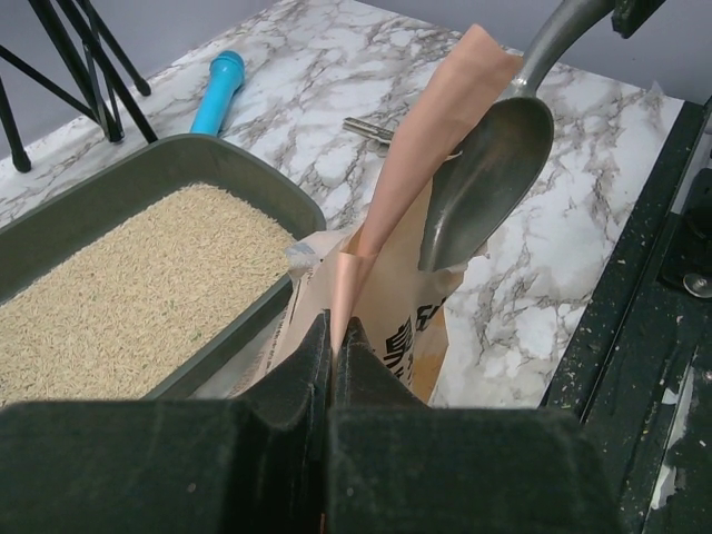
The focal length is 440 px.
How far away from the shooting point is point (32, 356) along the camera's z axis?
1.312 feet

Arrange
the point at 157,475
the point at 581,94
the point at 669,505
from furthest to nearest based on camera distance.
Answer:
the point at 581,94 > the point at 669,505 > the point at 157,475

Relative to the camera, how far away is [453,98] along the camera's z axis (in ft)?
0.360

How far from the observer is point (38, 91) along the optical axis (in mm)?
574

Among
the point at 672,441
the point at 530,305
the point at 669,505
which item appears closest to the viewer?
the point at 669,505

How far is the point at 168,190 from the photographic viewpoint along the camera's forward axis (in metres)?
0.517

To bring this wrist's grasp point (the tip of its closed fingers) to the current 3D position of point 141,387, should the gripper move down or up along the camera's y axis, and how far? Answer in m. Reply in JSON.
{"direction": "down", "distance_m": 0.082}

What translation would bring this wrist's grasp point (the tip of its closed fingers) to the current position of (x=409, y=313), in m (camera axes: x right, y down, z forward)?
(0.029, -0.001, 0.043)

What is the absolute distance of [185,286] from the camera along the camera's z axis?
1.440 feet

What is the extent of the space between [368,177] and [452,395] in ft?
0.931

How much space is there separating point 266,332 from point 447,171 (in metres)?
0.262

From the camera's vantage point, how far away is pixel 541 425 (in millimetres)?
33

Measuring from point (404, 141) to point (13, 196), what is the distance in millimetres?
607

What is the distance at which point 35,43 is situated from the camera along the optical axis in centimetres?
53.4

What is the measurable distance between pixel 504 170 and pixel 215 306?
306mm

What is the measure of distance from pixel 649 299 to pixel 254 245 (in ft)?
1.336

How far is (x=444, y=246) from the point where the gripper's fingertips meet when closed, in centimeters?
9.0

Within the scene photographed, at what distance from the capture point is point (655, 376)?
0.384 metres

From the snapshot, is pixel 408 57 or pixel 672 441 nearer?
pixel 672 441

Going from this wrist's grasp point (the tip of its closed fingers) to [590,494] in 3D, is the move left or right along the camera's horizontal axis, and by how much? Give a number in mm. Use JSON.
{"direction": "right", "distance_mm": 23}

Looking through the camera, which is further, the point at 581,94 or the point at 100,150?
the point at 581,94

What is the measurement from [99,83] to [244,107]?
0.596ft

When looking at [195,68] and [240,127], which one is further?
[195,68]

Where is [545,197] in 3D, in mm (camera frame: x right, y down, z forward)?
(221, -89, 513)

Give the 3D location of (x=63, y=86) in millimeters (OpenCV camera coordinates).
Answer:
(-393, -248, 574)

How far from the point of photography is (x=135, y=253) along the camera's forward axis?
466 millimetres

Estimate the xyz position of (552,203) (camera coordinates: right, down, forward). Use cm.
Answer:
(22.6, -8.1, 50.7)
